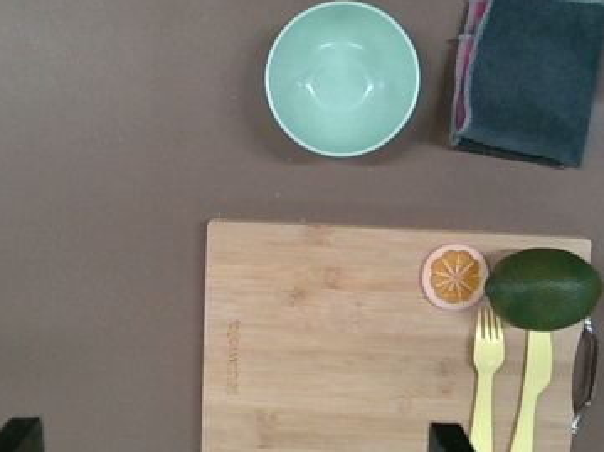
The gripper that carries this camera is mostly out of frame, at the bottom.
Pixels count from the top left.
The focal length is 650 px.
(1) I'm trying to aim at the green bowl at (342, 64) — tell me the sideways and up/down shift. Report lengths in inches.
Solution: 2.5 inches to the right / 5.1 inches up
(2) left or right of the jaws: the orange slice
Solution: Right
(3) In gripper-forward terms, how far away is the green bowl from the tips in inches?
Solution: 15.7 inches
